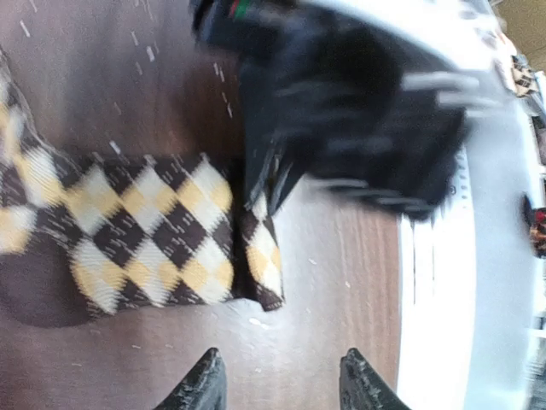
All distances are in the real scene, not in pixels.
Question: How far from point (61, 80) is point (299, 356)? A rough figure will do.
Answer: 22 centimetres

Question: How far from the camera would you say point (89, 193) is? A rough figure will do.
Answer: 12 centimetres

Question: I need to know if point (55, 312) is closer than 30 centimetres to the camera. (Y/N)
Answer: Y

